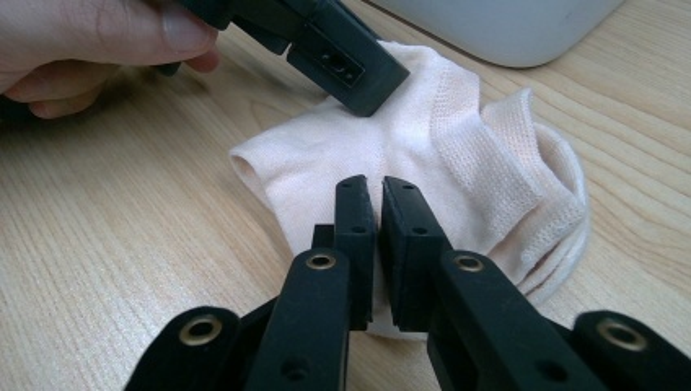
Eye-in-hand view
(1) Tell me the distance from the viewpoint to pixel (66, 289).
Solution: Maybe 110 mm.
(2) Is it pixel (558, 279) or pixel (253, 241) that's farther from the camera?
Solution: Pixel (253, 241), by depth.
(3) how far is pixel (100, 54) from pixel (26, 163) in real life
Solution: Best guess: 65 mm.
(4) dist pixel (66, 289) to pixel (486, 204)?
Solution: 128 mm or so.
